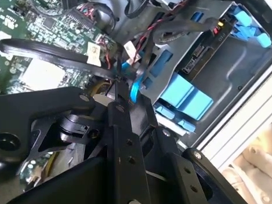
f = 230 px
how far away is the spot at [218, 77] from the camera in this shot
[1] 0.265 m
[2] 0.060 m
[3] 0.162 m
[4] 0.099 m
[1] 0.265 m

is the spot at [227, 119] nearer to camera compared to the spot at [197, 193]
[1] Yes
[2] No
[2] No

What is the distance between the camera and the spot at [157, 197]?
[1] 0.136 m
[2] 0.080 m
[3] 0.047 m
[2] 0.080 m

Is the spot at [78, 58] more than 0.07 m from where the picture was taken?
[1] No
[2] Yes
[2] Yes

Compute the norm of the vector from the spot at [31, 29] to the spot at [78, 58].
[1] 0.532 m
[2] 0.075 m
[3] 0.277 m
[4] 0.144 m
[4] 0.144 m

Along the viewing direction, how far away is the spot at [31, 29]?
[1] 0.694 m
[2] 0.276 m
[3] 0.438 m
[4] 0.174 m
[2] 0.276 m

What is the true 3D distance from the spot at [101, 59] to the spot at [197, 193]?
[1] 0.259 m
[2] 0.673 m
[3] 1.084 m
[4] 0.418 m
[1] 0.259 m

